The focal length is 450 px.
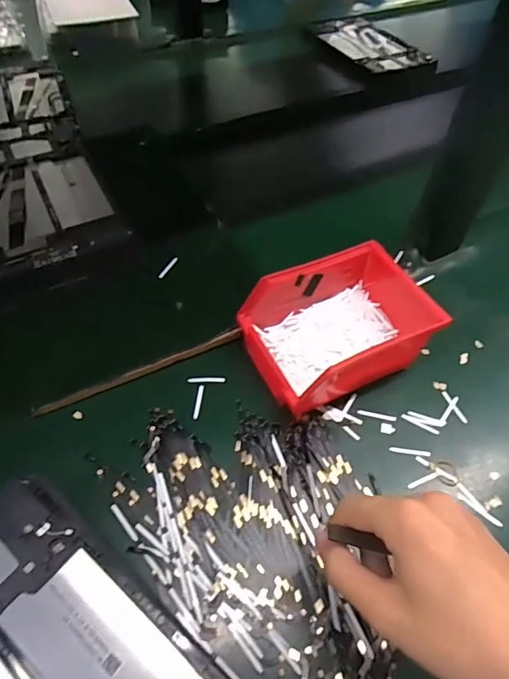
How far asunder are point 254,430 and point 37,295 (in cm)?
22.3

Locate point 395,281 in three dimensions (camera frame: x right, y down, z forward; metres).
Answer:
(0.124, -0.051, 0.398)

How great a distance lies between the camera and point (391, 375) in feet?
1.349

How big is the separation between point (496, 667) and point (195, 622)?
18.3 cm

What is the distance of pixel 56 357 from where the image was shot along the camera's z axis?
1.327ft

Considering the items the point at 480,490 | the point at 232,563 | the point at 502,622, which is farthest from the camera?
the point at 480,490

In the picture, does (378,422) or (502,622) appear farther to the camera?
(378,422)

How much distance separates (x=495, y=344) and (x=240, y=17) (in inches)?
47.79

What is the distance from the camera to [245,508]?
1.097 ft

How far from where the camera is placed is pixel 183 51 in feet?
3.004

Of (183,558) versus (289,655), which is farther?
(183,558)

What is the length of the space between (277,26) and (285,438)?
129.3 centimetres

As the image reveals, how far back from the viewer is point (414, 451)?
0.366 metres

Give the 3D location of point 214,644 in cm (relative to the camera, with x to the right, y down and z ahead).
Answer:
(-2.5, 19.2, 28.5)

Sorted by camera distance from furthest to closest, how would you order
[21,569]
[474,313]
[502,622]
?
[474,313]
[21,569]
[502,622]

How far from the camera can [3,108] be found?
25.64 inches

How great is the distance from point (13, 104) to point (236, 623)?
72.5cm

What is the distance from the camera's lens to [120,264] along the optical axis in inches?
17.62

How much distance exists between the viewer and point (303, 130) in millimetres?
807

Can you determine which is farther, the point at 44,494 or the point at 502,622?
the point at 44,494

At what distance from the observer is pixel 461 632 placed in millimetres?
188

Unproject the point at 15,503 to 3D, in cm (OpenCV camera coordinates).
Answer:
(-14.6, 10.0, 27.8)

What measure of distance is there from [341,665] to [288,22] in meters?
1.439
